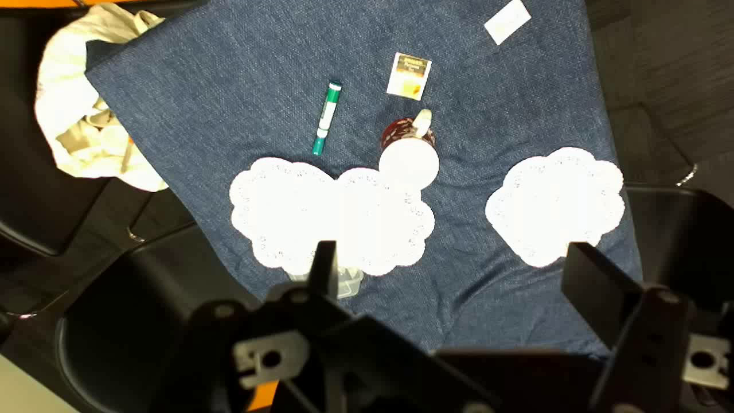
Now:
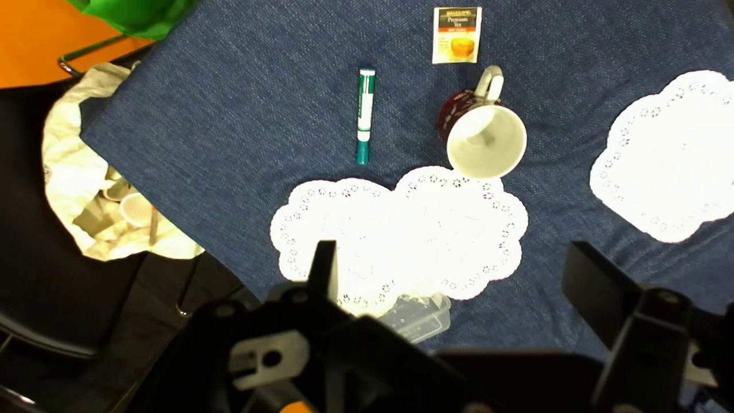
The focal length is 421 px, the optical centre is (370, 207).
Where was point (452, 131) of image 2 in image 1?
[386, 150]
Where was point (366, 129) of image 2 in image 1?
[325, 129]
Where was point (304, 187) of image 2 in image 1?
[265, 161]
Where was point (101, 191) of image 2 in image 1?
[85, 116]
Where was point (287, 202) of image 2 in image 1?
[249, 169]
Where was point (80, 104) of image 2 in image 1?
[87, 43]
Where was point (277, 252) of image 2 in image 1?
[232, 206]
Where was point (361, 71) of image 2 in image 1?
[330, 84]
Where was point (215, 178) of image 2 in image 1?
[194, 135]
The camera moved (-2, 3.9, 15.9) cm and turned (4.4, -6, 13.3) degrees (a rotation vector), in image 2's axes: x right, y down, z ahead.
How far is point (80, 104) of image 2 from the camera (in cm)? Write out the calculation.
Match in image 1: (87, 43)
Lens distortion: small
Corrected for the turn = (87, 43) rotated by (-4.4, 6, -13.3) degrees = (128, 146)
Disparity in x = 128 − 80 = 48 px
Pixels from centre = 128 − 370 = -242 px
Depth = (focal length × move right − pixels from centre × move ahead) ÷ disparity = (421 × (-2) − (-242) × 15.9) ÷ 48 = (-842 − (-3847.8)) ÷ 48 = 3005.8 ÷ 48 = 62.6 cm
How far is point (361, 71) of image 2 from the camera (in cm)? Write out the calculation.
Match in image 1: (330, 84)
Lens distortion: small
Corrected for the turn = (330, 84) rotated by (-4.4, 6, -13.3) degrees = (351, 126)
Disparity in y = 126 − 71 = 55 px
Pixels from centre = 126 − 207 = -81 px
Depth = (focal length × move down − pixels from centre × move ahead) ÷ disparity = (421 × 3.9 − (-81) × 15.9) ÷ 55 = (1641.9 − (-1287.9)) ÷ 55 = 2929.8 ÷ 55 = 53.3 cm
